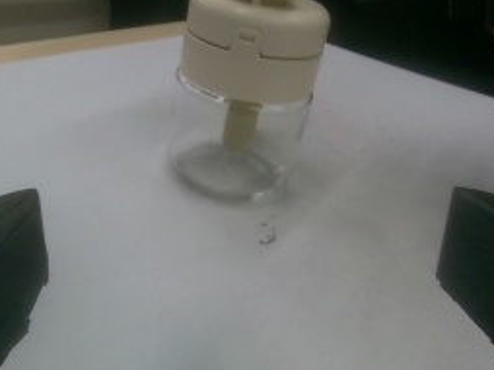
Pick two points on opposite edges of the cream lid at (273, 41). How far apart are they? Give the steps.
Physical size ≈ 7.2 cm
Edges: (187, 27), (322, 49)
Size in the image = √((322 − 187)² + (49 − 27)²) = 137 px
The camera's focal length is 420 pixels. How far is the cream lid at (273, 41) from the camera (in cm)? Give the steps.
Depth = focal length × physical size / size in the image = 420 × 7.2 / 137 = 22.1 cm
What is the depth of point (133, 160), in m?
0.290
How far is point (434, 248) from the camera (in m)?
0.259
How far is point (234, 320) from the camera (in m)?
0.194
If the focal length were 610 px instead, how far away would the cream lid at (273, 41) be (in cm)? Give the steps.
Depth = focal length × physical size / size in the image = 610 × 7.2 / 137 = 32.1 cm
